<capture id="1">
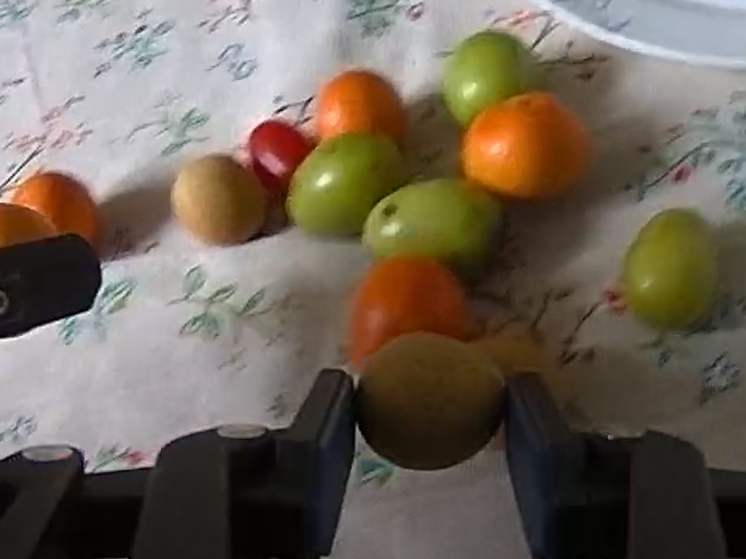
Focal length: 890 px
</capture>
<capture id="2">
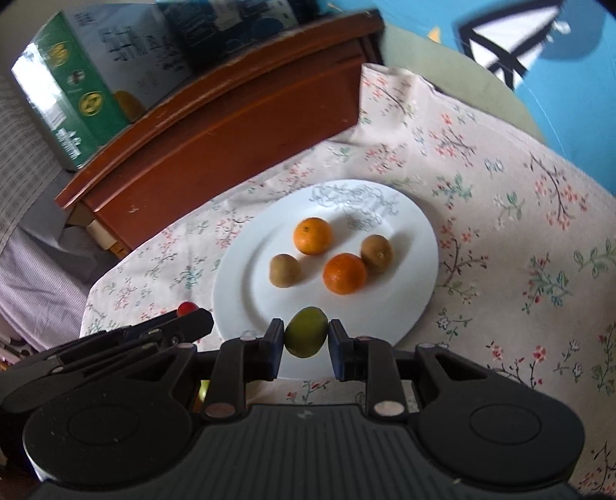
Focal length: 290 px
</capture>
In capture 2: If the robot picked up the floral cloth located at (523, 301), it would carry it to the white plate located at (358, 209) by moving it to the left in the frame.
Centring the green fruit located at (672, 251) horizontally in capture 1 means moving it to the left.
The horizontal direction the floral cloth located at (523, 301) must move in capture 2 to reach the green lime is left.
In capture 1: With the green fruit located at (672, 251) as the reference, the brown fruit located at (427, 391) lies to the left in the picture.
